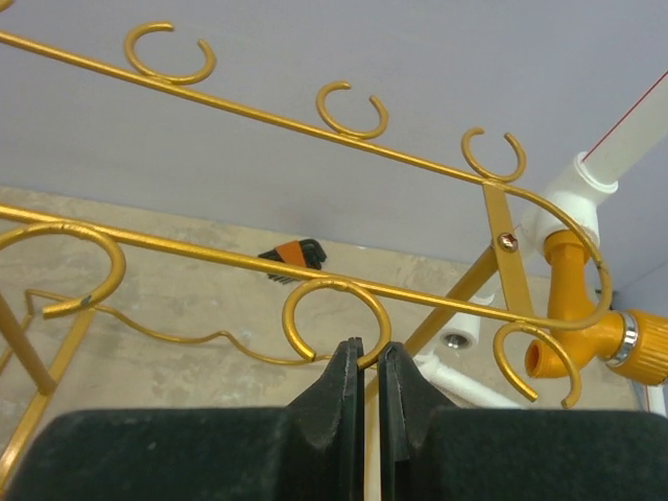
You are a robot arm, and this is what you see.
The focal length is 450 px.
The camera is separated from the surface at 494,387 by 0.544 m.
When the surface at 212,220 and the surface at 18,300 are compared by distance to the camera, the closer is the surface at 18,300.
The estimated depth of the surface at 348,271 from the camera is 0.578 m.
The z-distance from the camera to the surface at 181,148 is 0.480 m.
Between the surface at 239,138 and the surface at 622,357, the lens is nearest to the surface at 622,357.
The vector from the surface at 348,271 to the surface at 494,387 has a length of 0.233 m.
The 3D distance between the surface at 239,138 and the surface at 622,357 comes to 0.388 m.
